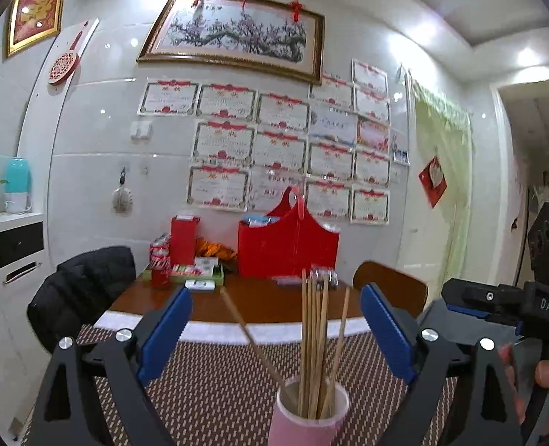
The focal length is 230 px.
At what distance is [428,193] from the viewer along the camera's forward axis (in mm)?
1468

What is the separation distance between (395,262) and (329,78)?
117.3 cm

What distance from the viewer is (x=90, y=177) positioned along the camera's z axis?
0.827m

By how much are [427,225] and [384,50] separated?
4.426ft

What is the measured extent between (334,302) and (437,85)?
6.315ft

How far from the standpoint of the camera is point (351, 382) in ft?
1.084

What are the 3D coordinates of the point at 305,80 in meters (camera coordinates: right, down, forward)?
(0.160, -0.734, 1.019)

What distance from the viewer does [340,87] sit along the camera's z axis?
1087 millimetres

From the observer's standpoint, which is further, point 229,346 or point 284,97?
point 284,97

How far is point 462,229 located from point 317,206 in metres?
1.517

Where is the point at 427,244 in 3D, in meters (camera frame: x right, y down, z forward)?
(1.208, 0.168, 1.530)

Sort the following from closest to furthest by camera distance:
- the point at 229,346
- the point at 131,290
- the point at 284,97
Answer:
1. the point at 229,346
2. the point at 131,290
3. the point at 284,97

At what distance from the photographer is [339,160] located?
1.130 meters

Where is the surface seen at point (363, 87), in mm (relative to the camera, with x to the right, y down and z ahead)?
(528, -808, 1123)

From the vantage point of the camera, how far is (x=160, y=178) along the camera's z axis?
926 mm

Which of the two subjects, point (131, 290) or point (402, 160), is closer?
point (131, 290)

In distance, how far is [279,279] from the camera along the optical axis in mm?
876

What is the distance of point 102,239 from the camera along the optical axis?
2.875 ft

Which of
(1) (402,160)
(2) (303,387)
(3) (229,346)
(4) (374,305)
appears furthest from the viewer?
(1) (402,160)

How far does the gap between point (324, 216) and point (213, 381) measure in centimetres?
95.4

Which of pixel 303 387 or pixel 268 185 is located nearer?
pixel 303 387

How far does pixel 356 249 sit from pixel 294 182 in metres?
0.511

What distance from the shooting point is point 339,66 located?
1.071m
